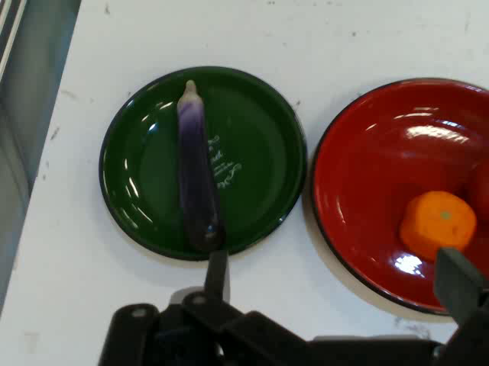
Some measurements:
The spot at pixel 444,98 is 1 inch above the table.
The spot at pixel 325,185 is 1 inch above the table.
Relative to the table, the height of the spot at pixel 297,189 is 1 inch.
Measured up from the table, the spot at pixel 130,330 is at 14 inches.
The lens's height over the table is 19 inches.
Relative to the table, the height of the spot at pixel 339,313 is 0 inches.
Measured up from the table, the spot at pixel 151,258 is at 0 inches.
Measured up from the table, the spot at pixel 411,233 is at 1 inch.
